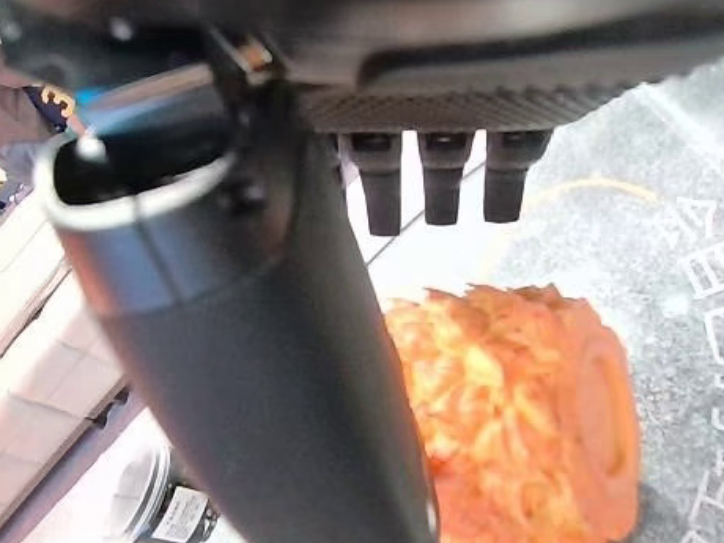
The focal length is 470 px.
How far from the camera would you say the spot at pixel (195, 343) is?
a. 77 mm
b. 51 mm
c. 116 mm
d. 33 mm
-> b
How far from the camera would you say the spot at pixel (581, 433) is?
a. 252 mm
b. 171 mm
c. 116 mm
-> c
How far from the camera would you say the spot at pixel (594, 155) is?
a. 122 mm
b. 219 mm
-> b
